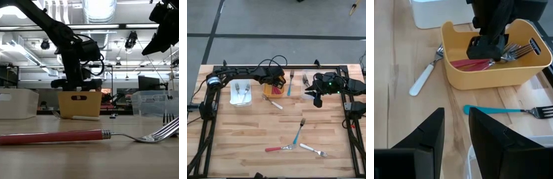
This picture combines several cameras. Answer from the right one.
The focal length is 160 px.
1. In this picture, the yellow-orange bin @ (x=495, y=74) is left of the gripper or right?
Pretty sure it's right.
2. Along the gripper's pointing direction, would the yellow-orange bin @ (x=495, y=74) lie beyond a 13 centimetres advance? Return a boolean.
True
